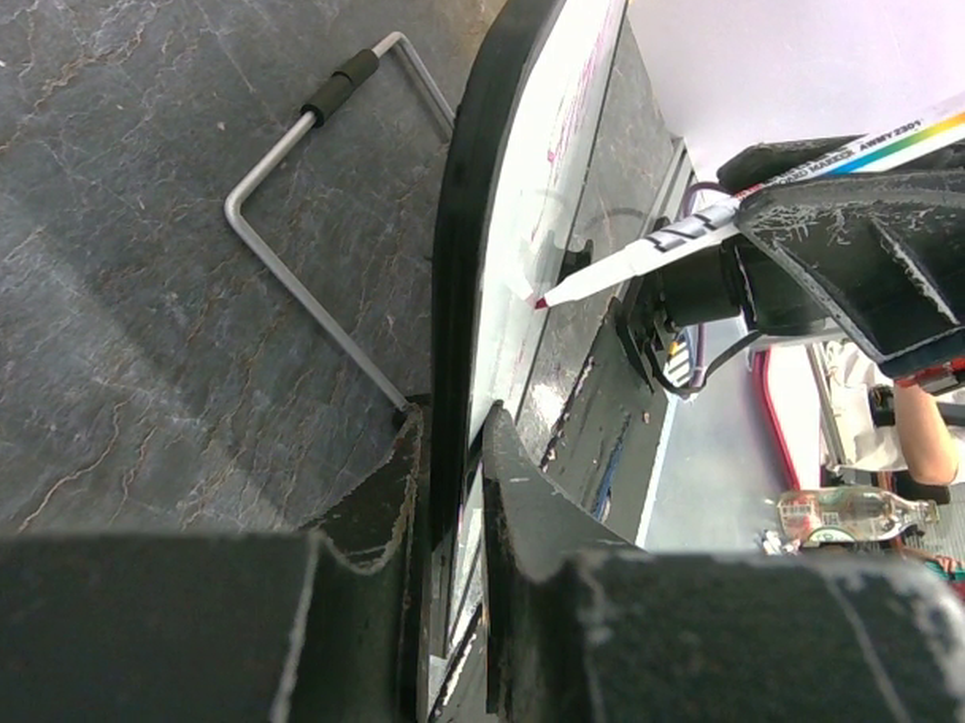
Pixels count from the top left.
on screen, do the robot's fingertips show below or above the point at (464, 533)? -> Above.
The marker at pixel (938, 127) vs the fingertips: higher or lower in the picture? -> Higher.
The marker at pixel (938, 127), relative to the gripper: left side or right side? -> right
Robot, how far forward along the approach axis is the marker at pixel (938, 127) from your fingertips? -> Approximately 2.4 inches.
